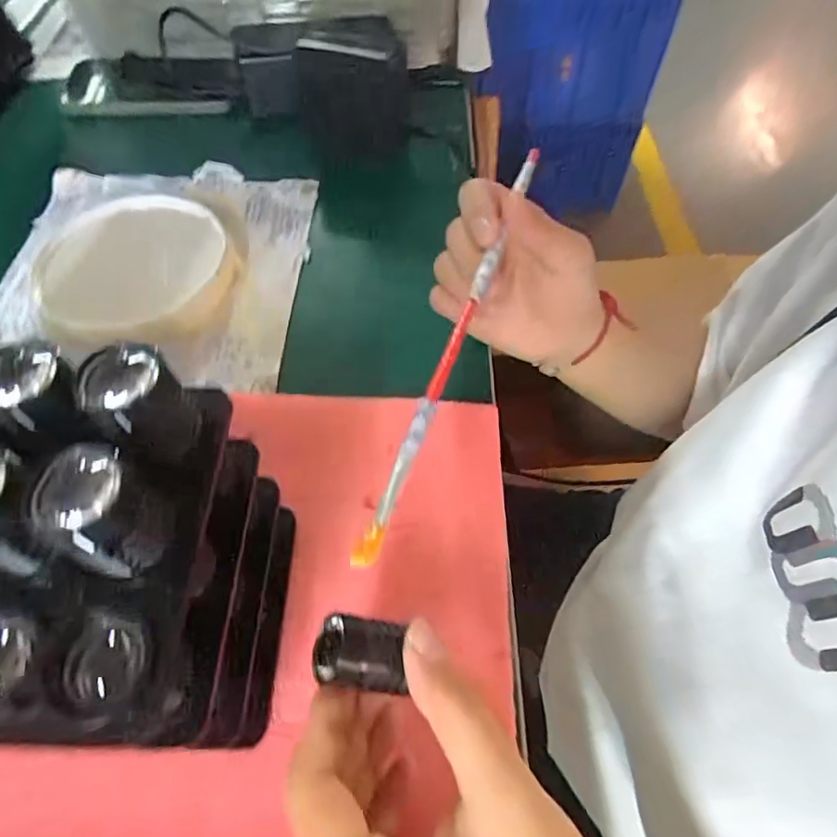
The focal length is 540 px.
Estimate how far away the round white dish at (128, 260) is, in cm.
34.1
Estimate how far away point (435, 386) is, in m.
0.221
